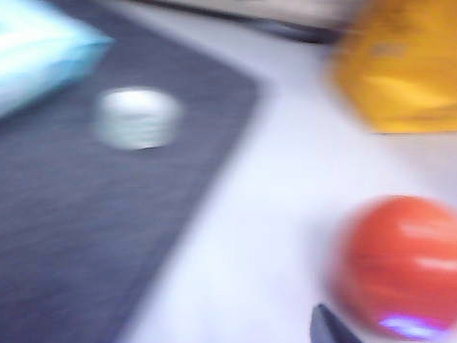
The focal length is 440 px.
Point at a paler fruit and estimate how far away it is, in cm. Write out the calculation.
Pixel: (409, 264)
Edge pixels: (388, 336), (430, 200)
Span in pixels = sqrt((430 - 388)**2 + (336 - 200)**2) = 142 px
Physical span ~ 7.5 cm
Depth = focal length * physical span / span in pixels = 440 * 7.5 / 142 = 23.2 cm
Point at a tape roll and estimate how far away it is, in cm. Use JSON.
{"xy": [138, 116], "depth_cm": 28.1}
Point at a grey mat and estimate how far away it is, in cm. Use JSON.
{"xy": [60, 220], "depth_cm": 22.6}
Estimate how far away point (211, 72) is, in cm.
38.0
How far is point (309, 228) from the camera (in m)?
0.30
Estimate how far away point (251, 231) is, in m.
0.29
